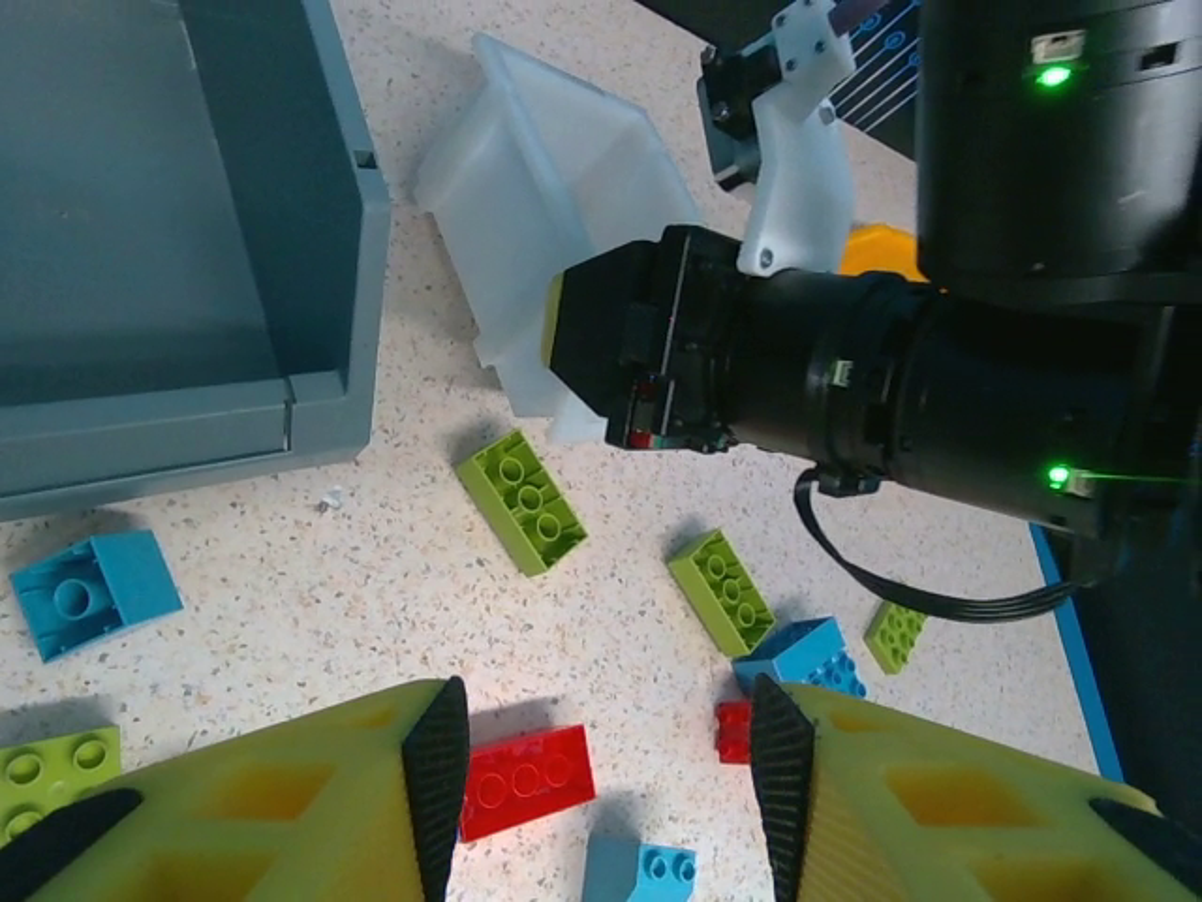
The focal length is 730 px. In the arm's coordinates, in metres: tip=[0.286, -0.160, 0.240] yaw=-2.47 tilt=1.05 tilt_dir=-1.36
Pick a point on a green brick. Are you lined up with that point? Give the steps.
Green brick: at (511, 487)
Going straight down, the gripper lands at: (231, 748)
Offset right in the picture ≈ 0.099 m
Offset up in the picture ≈ 0.118 m
Picture right, in the arm's axes = (cos(yaw), sin(yaw)) = (cos(-2.47), sin(-2.47)) = (-0.783, -0.622)
Picture up, in the arm's axes = (-sin(yaw), cos(yaw)) = (0.622, -0.783)
Move = offset right × picture right + offset up × picture up = 0.099 × (-0.783, -0.622) + 0.118 × (0.622, -0.783) = (-0.004, -0.154) m
Goal = tip + move = (0.286, -0.160) + (-0.004, -0.154) = (0.282, -0.314) m
Length of the move = √((-0.004)² + (-0.154)²) = 0.154 m
Lined up (within 0.02 m)? 0.154 ≥ 0.02, so no
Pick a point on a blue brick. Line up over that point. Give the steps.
Blue brick: at (109, 583)
Going straight down, the gripper lands at: (231, 748)
Offset right in the picture ≈ -0.052 m
Offset up in the picture ≈ 0.047 m
Picture right, in the arm's axes = (cos(yaw), sin(yaw)) = (cos(-2.47), sin(-2.47)) = (-0.783, -0.622)
Picture up, in the arm's axes = (-sin(yaw), cos(yaw)) = (0.622, -0.783)
Move = offset right × picture right + offset up × picture up = -0.052 × (-0.783, -0.622) + 0.047 × (0.622, -0.783) = (0.070, -0.004) m
Goal = tip + move = (0.286, -0.160) + (0.070, -0.004) = (0.356, -0.164) m
Length of the move = √(0.070² + (-0.004)²) = 0.070 m
Lined up already (within 0.02 m)? 0.070 ≥ 0.02, so no
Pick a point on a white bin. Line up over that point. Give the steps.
White bin: at (553, 173)
Going straight down, the gripper lands at: (231, 748)
Offset right in the picture ≈ 0.059 m
Offset up in the picture ≈ 0.219 m
Picture right, in the arm's axes = (cos(yaw), sin(yaw)) = (cos(-2.47), sin(-2.47)) = (-0.783, -0.622)
Picture up, in the arm's axes = (-sin(yaw), cos(yaw)) = (0.622, -0.783)
Move = offset right × picture right + offset up × picture up = 0.059 × (-0.783, -0.622) + 0.219 × (0.622, -0.783) = (0.090, -0.208) m
Goal = tip + move = (0.286, -0.160) + (0.090, -0.208) = (0.376, -0.368) m
Length of the move = √(0.090² + (-0.208)²) = 0.227 m
Lined up already (within 0.02 m)? 0.227 ≥ 0.02, so no
